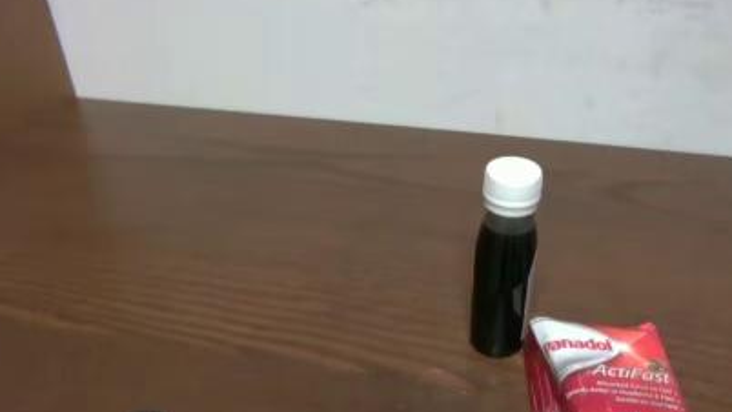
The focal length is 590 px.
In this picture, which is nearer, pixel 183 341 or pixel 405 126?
pixel 183 341

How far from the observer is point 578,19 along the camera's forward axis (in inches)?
20.78

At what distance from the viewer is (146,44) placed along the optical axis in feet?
2.25

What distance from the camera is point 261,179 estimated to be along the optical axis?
54.9 centimetres

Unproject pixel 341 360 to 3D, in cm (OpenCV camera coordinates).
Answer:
(-1.3, 8.9, 34.3)

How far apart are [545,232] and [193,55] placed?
434 mm

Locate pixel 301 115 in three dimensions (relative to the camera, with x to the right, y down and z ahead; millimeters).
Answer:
(-68, -98, 669)

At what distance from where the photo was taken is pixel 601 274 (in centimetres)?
39.9

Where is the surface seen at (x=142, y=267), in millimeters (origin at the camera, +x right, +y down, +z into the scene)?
(-155, 44, 438)

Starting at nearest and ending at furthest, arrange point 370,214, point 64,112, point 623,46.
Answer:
point 370,214
point 623,46
point 64,112

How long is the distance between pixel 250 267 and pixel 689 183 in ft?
1.27

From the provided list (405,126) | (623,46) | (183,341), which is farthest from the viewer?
(405,126)

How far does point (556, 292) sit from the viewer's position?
384 mm

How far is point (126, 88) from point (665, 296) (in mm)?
619

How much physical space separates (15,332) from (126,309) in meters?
0.06

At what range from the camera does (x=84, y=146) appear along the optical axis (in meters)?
0.63

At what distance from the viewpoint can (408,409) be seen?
308 millimetres

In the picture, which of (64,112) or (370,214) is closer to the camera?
(370,214)

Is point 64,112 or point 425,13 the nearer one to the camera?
point 425,13

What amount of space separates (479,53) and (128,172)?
0.35m

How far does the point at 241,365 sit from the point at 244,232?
14.6 cm

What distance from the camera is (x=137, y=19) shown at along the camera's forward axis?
67.3cm

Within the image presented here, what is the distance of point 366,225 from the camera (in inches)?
18.61
